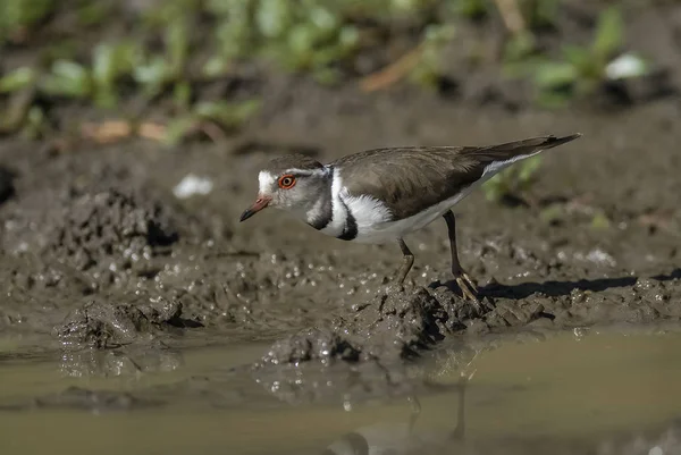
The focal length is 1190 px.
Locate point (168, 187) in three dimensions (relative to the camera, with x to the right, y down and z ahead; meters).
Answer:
(-1.56, -0.36, 10.81)

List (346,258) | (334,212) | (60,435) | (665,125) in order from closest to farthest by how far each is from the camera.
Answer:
(60,435) < (334,212) < (346,258) < (665,125)

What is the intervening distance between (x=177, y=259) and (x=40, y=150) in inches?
105

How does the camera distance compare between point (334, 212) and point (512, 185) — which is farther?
point (512, 185)

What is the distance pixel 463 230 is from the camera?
9719mm

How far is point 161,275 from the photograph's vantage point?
30.1 ft

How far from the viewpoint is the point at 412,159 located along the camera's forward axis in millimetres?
8133

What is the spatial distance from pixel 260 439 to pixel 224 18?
8131 millimetres

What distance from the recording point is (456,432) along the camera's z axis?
6.02 metres

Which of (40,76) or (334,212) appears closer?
(334,212)

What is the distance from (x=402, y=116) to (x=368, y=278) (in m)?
3.46

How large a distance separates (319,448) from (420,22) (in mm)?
7698

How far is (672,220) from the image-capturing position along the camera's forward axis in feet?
32.1

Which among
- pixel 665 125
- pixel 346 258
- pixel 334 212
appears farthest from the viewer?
pixel 665 125

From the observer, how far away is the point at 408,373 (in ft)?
23.3

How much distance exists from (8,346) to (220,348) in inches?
57.5

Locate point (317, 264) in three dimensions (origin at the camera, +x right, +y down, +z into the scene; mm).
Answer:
(-179, 289, 9211)

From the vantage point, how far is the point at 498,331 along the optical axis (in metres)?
7.95

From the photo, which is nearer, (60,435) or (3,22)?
(60,435)

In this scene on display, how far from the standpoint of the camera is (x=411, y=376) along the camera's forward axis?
7.05m

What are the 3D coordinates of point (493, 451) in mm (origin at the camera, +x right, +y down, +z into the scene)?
(730, 1069, 5715)

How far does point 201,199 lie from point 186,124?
1020 millimetres

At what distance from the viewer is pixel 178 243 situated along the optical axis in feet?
31.6
